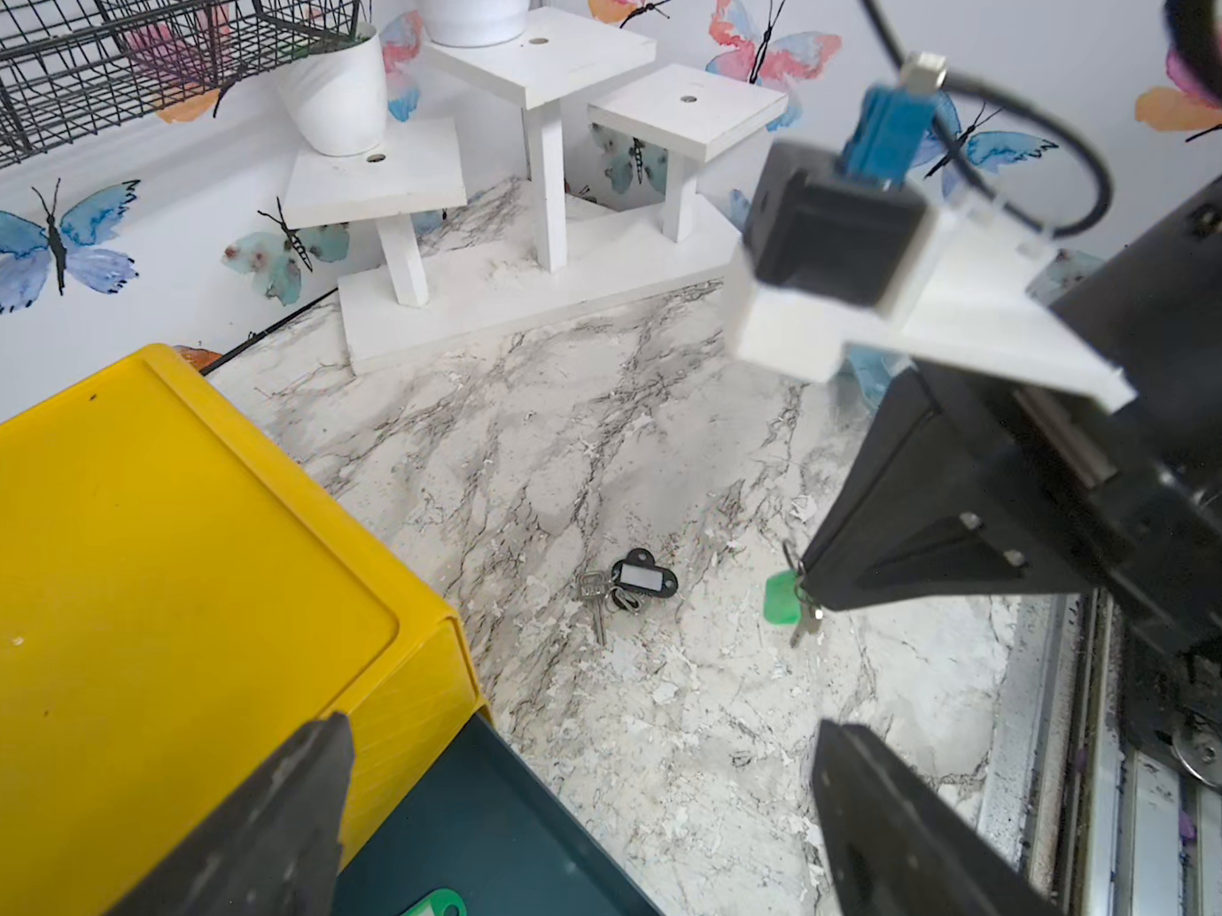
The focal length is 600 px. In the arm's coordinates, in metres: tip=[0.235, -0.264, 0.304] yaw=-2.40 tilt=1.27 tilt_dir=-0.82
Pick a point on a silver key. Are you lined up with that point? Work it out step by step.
Silver key: at (588, 583)
Spot straight below the gripper: (587, 857)
Error right in the picture ≈ -0.001 m
Error up in the picture ≈ 0.197 m
Picture right, in the arm's axes = (cos(yaw), sin(yaw)) = (cos(-2.40), sin(-2.40)) = (-0.737, -0.675)
Picture up, in the arm's axes = (-sin(yaw), cos(yaw)) = (0.675, -0.737)
Move = error right × picture right + error up × picture up = -0.001 × (-0.737, -0.675) + 0.197 × (0.675, -0.737) = (0.134, -0.145) m
Goal = tip + move = (0.235, -0.264) + (0.134, -0.145) = (0.369, -0.409) m
Length of the move = √(0.134² + (-0.145)²) = 0.197 m
Lined up (within 0.02 m)? 0.197 ≥ 0.02, so no
